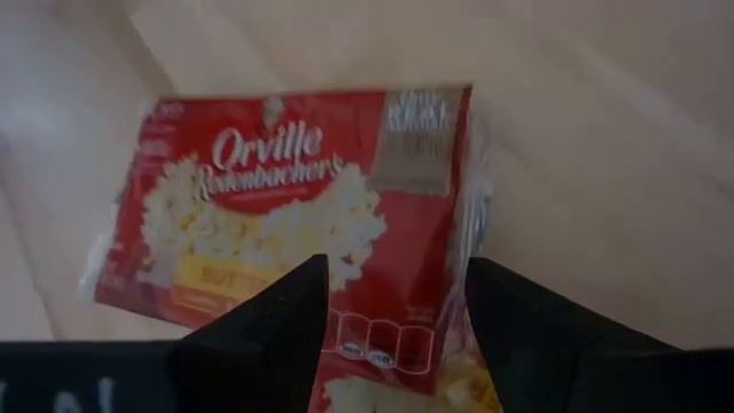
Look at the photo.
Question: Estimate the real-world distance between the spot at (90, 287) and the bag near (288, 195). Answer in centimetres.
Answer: 13.7cm

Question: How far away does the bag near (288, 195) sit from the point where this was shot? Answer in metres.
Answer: 0.149m

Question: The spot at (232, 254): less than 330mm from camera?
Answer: yes

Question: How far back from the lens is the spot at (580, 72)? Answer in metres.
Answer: 0.134m

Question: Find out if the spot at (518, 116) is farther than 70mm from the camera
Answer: yes

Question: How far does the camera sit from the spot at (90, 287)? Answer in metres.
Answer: 0.199m

